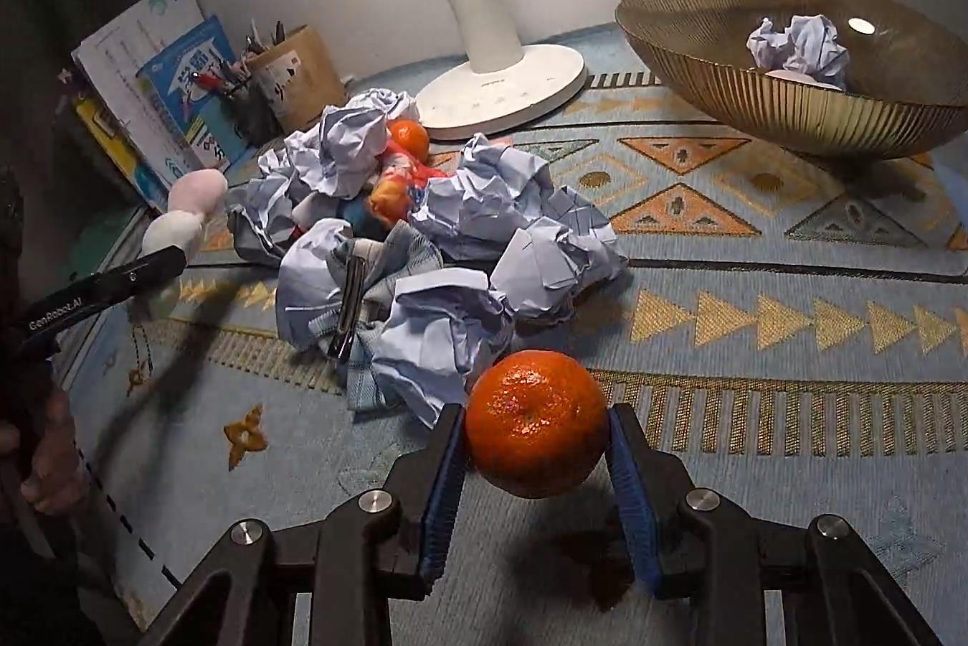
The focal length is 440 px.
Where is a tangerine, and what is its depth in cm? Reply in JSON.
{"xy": [536, 430], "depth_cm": 10.5}
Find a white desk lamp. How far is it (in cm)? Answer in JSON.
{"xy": [509, 83], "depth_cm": 33.7}
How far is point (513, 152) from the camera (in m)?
0.199
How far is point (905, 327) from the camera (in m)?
0.144
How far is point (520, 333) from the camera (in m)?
0.198
